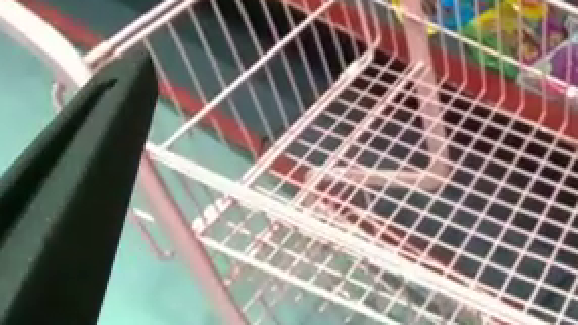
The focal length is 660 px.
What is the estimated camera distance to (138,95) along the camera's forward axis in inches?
4.80

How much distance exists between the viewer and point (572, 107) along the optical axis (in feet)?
2.544

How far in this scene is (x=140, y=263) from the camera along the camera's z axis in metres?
1.295

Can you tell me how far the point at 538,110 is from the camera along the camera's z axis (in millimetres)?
802

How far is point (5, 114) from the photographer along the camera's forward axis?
1641mm

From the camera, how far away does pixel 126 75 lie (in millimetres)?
119

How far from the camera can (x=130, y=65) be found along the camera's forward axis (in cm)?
12.2

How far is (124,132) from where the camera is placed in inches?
4.60
